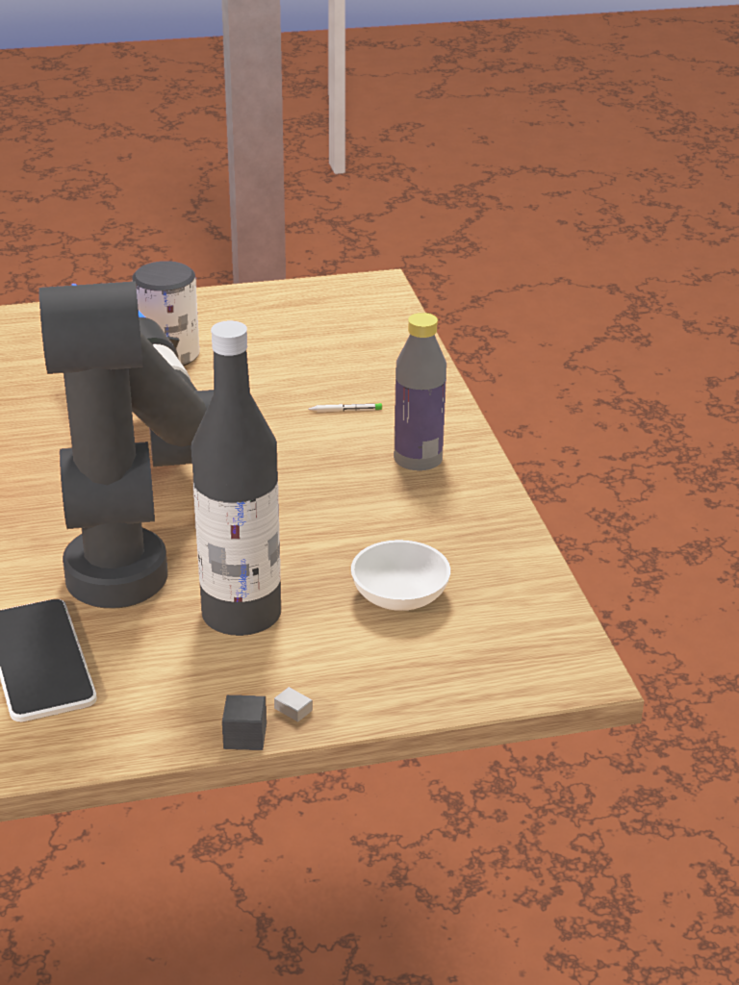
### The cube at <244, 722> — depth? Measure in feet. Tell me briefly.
Its depth is about 4.3 feet.

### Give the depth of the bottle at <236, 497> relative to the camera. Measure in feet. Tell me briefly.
Somewhere near 4.5 feet.

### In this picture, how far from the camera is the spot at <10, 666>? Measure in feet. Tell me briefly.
Approximately 4.6 feet.

